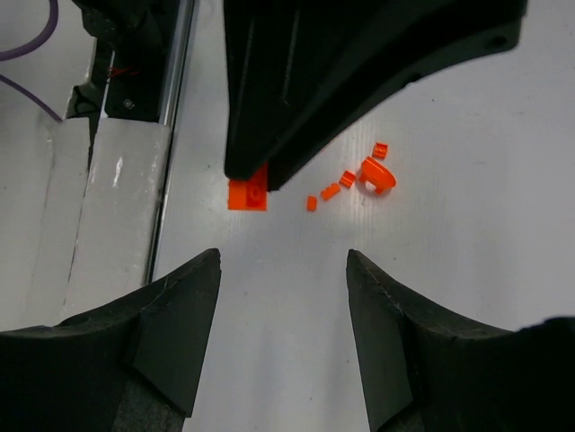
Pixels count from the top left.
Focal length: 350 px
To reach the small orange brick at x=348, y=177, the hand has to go right.
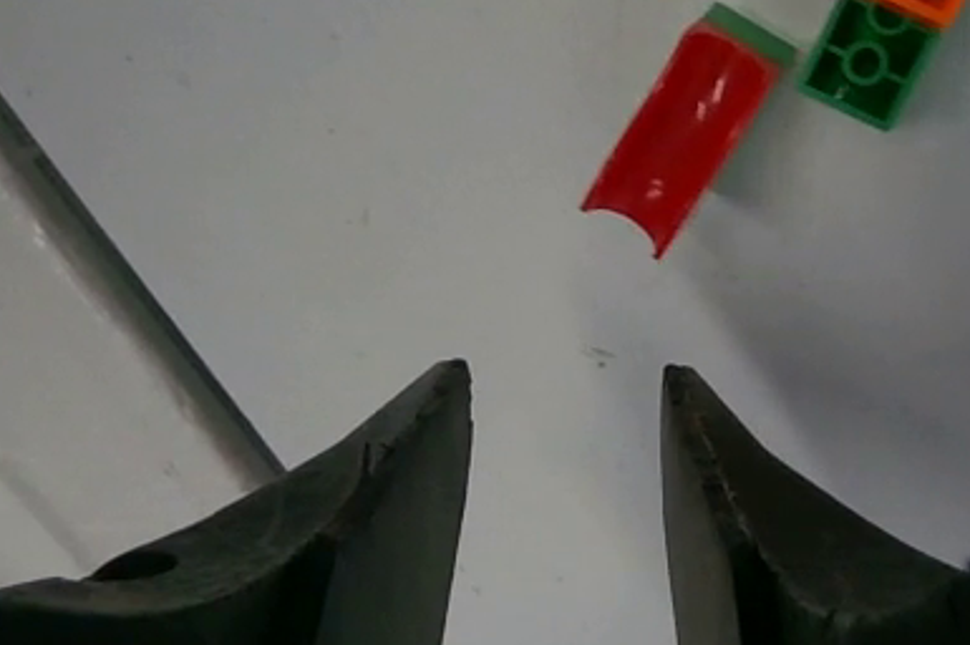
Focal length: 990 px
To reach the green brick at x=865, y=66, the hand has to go right.
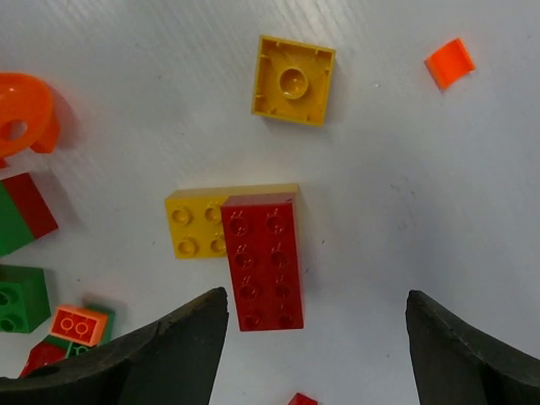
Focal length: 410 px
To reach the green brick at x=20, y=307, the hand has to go left.
